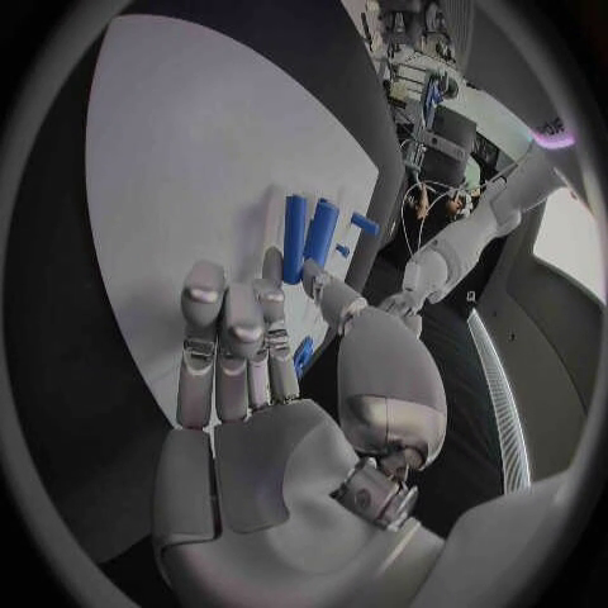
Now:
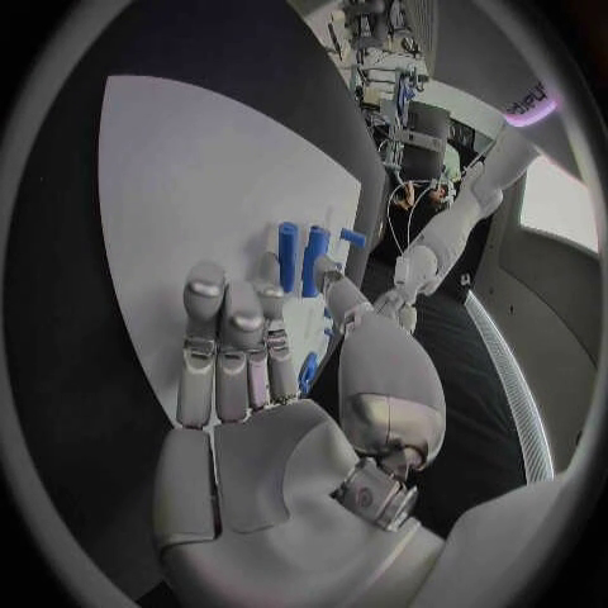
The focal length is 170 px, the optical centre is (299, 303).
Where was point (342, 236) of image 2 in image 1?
[353, 220]
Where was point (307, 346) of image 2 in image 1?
[303, 331]
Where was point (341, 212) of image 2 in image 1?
[354, 194]
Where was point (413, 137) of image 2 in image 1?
[436, 141]
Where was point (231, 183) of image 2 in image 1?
[235, 132]
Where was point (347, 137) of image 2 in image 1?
[369, 118]
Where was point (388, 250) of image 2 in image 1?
[398, 251]
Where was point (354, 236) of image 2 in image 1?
[366, 222]
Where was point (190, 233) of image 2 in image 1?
[184, 178]
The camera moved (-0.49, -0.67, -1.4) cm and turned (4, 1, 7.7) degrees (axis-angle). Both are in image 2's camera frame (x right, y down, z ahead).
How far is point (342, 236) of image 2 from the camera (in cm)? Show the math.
Match in image 1: (353, 220)
Lens distortion: too large to triangulate
Estimated depth ≈ 26.7 cm
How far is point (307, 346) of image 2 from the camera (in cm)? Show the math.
Match in image 1: (303, 331)
Lens distortion: too large to triangulate
Estimated depth ≈ 31.7 cm
